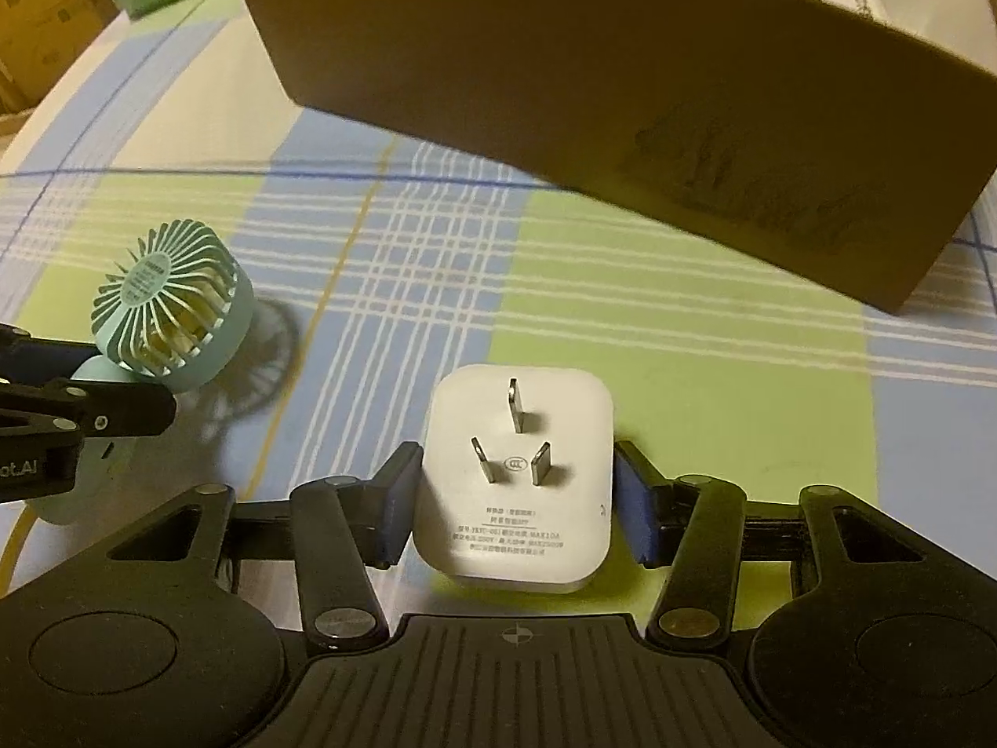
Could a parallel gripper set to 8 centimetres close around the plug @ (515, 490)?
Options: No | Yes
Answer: Yes
